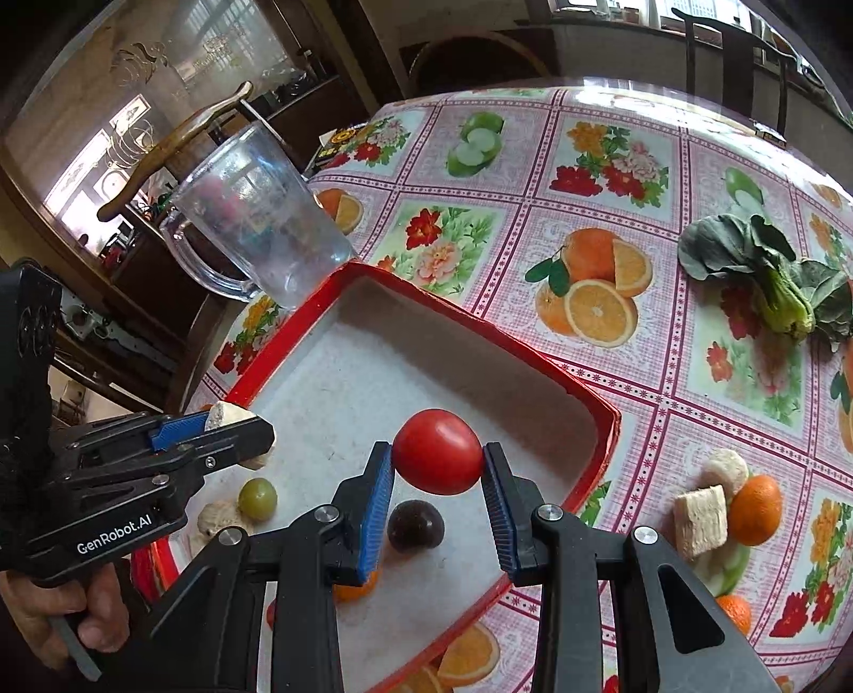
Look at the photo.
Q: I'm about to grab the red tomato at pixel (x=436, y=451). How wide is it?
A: Around 3.3 centimetres.
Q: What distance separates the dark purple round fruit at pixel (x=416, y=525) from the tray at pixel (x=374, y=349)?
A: Around 11.8 centimetres.
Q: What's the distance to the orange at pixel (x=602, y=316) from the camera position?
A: Around 17.6 centimetres.
